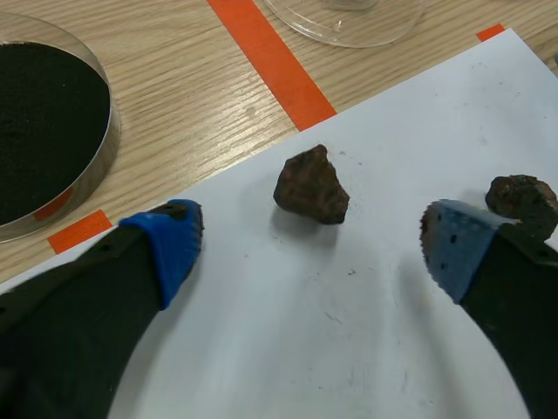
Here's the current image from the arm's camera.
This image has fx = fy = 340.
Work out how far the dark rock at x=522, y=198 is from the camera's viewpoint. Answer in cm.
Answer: 12.7
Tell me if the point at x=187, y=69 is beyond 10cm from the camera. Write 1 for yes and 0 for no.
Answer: 1
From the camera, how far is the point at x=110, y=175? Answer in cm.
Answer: 12.6
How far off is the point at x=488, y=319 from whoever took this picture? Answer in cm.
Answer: 9.3
